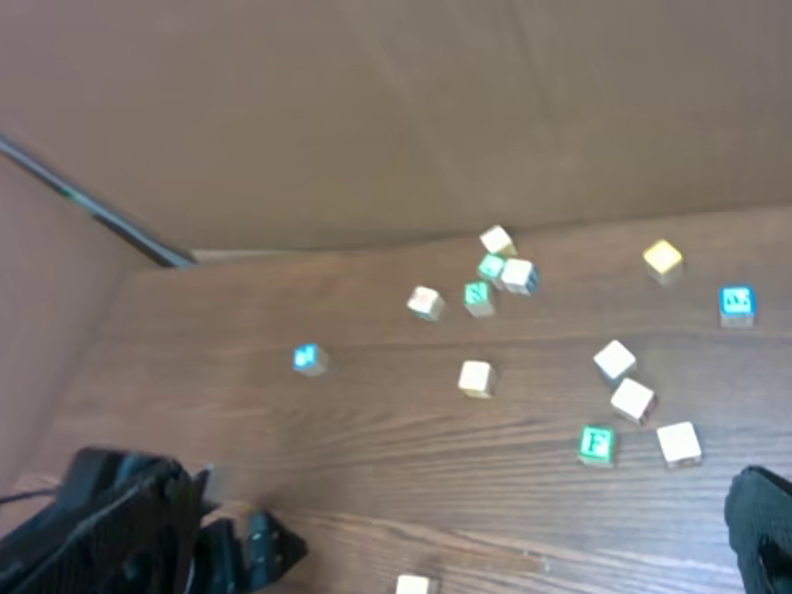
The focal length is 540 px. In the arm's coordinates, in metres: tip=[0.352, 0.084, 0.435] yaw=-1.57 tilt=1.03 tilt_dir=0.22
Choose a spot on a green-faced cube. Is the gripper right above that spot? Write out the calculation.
Green-faced cube: pixel (597, 437)
Spot straight below the gripper: below the image
Error right in the image ~ -0.034 m
Error up in the image ~ 0.138 m
Image right, in the arm's axes = (cos(yaw), sin(yaw)) = (cos(-1.57), sin(-1.57)) = (0.001, -1.000)
Image up, in the arm's axes = (-sin(yaw), cos(yaw)) = (1.000, 0.001)
Move = error right * image right + error up * image up = -0.034 * (0.001, -1.000) + 0.138 * (1.000, 0.001) = (0.138, 0.034) m
Target = tip + move = (0.352, 0.084) + (0.138, 0.034) = (0.490, 0.118) m
Length of the move = sqrt(0.138**2 + 0.034**2) = 0.142 m
Lined up (within 0.02 m)? 0.142 >= 0.02, so no
